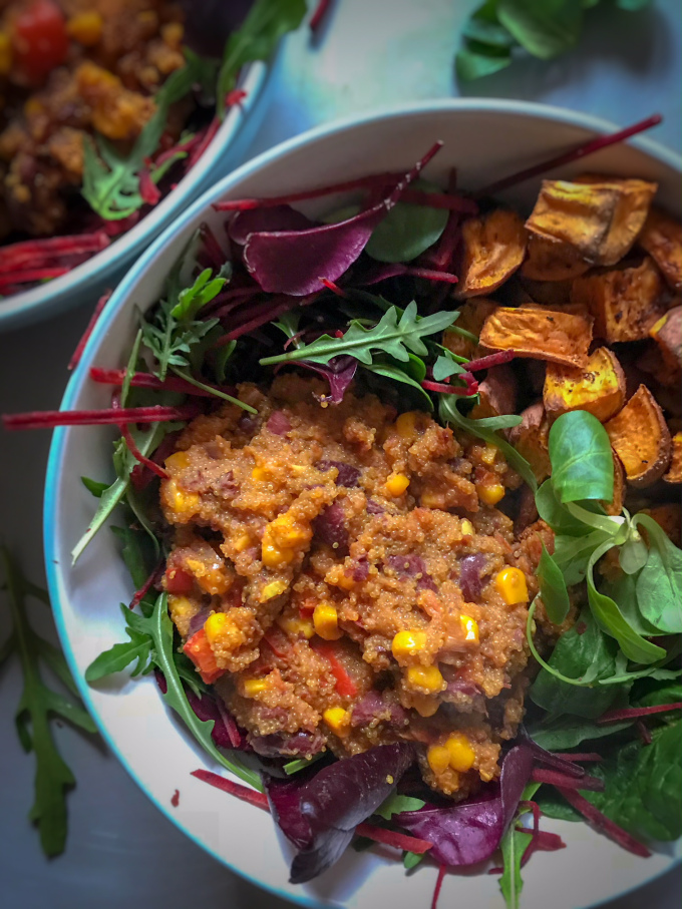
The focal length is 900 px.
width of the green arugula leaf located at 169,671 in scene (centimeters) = 2.5
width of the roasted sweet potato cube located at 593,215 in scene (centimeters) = 2.1
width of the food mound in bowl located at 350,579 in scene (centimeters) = 10.1
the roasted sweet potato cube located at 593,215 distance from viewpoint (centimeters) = 23.3
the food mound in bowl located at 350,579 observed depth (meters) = 0.243
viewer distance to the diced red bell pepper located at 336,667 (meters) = 0.250
